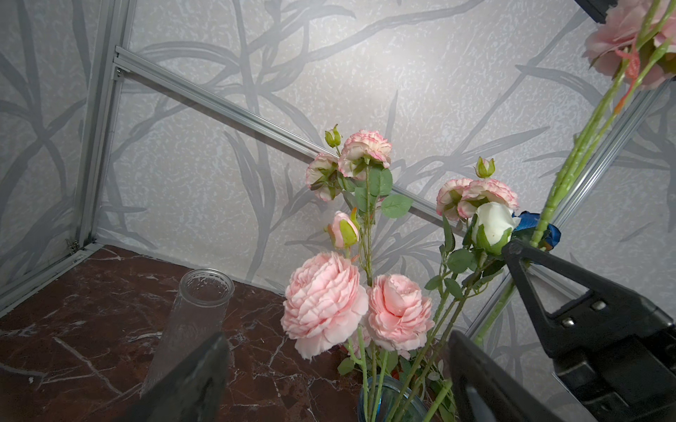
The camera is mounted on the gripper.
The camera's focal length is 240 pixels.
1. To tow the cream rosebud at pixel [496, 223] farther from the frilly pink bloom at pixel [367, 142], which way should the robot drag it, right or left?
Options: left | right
right
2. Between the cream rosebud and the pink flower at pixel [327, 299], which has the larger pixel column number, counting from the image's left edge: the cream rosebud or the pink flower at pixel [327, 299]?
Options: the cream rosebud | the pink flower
the cream rosebud
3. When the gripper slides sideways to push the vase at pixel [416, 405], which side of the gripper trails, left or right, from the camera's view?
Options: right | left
left
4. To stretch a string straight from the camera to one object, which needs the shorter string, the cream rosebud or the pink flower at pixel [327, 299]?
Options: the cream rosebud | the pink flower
the pink flower
